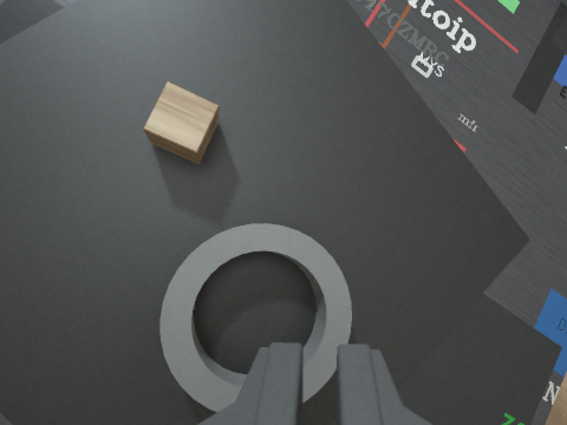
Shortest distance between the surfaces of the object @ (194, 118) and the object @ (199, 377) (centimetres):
4.5 centimetres
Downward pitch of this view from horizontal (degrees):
79 deg
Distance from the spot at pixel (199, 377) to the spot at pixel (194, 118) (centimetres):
14.0 centimetres
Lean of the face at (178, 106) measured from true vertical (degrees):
90 deg
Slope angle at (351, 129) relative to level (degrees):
0 deg
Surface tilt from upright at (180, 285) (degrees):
90 deg
